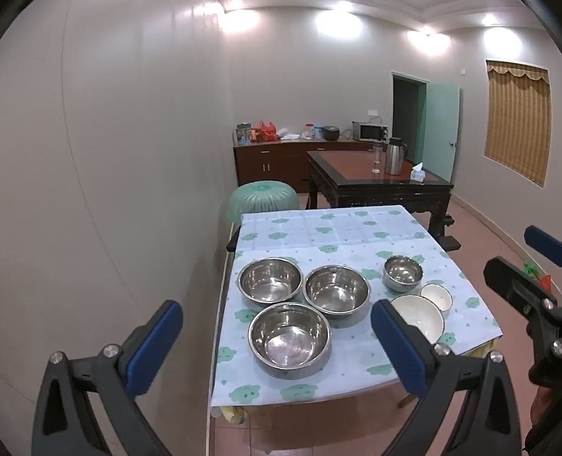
### From this vantage point, how far off is the point at (345, 99)? Measure in inches.
118.0 inches

### If you stretched a string from the point at (345, 99) straight to the point at (336, 243), how long would it be? Measure in inches.
121.2 inches

### How far from the point at (346, 255) is the point at (130, 131)? Measure in inches.
32.2 inches

### For this image, determine the depth of the point at (197, 177). Measure in inches.
48.0 inches

### If I'm looking through this camera, how far away is the point at (336, 243)? Measure in inches.
32.5 inches

